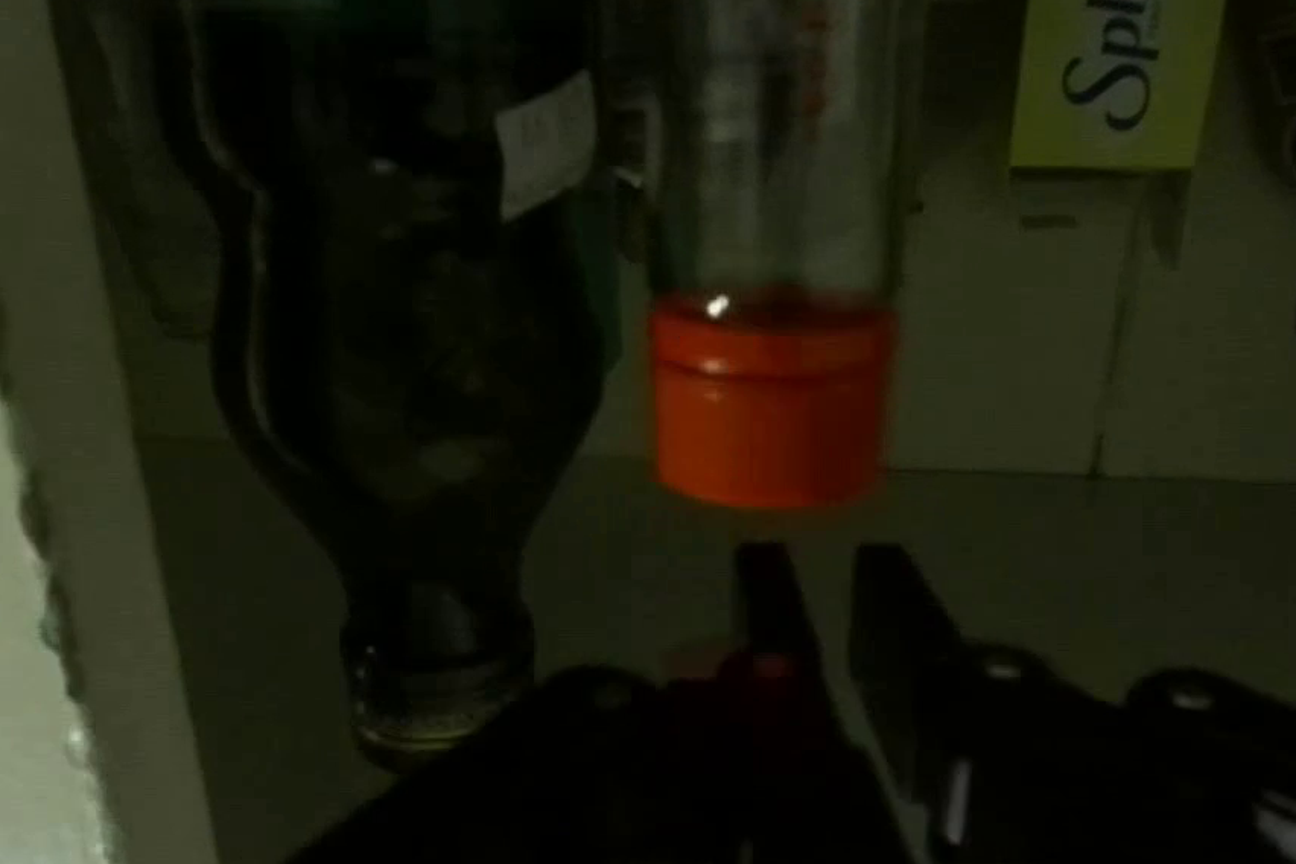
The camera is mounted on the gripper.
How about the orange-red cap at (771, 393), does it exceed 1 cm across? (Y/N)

Y.

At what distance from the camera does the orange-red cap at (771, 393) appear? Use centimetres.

13.3 cm.

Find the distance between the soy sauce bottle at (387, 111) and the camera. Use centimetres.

14.9 cm.

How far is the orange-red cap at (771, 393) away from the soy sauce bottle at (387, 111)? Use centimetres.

6.5 cm.

